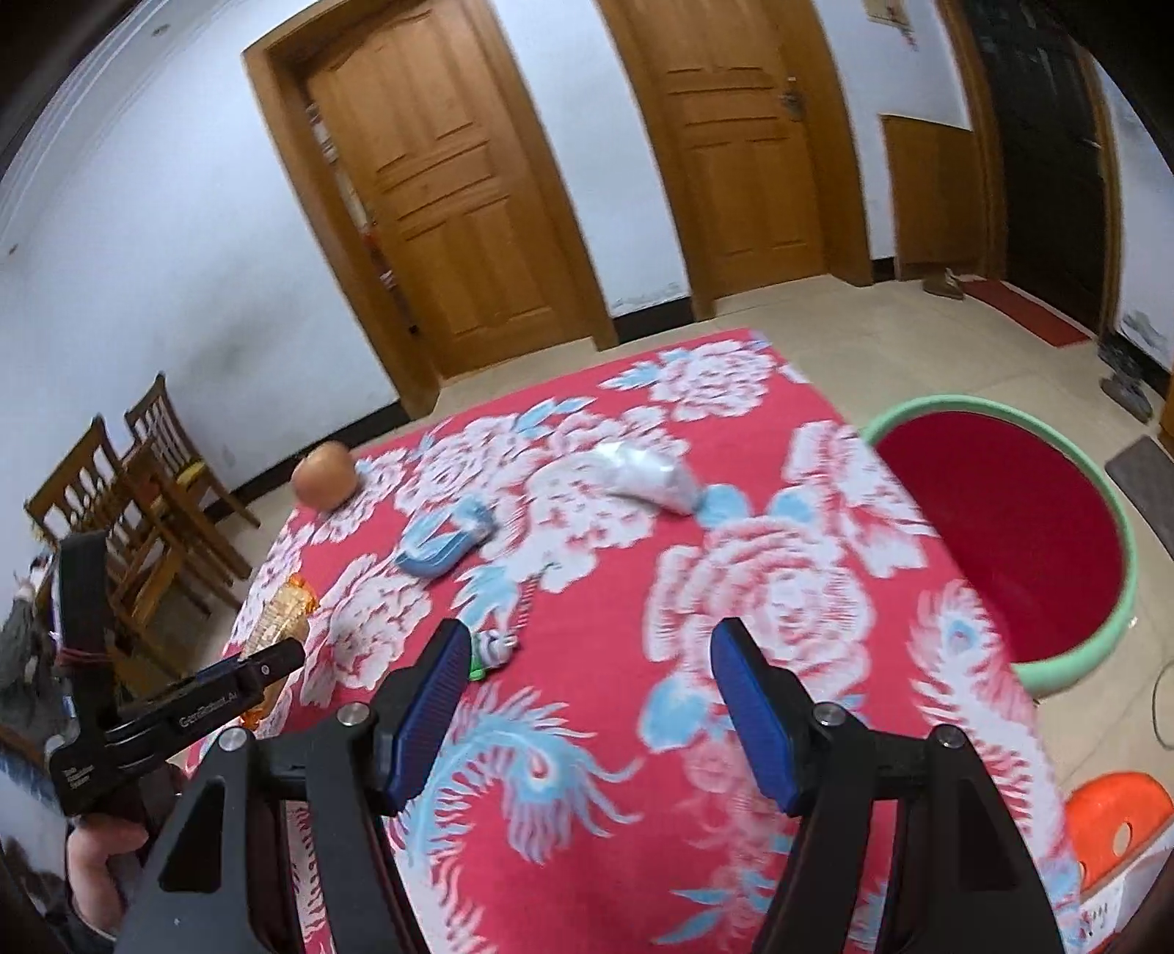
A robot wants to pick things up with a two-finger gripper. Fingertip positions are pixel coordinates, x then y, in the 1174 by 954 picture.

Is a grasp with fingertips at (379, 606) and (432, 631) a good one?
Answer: No

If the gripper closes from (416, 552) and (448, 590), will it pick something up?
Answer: Yes

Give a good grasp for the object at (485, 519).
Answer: [[405, 589], [505, 516]]

